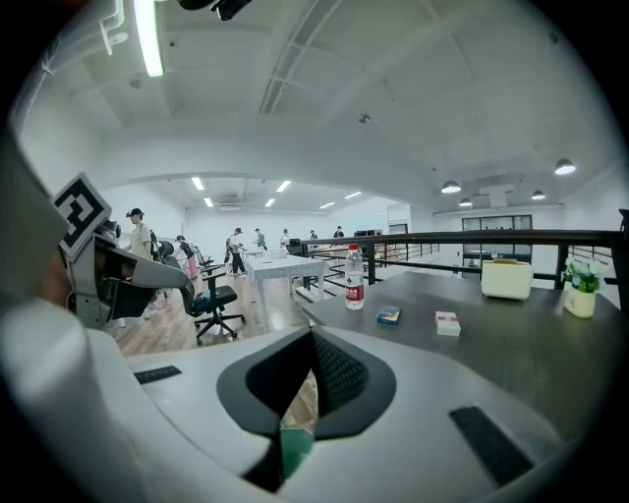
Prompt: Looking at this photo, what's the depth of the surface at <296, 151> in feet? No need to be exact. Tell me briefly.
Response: It's roughly 7ft from the lens.

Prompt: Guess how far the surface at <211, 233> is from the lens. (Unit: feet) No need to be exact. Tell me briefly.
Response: Its depth is about 16ft.

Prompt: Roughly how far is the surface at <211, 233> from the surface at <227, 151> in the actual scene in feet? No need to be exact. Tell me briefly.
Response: That's roughly 13ft.

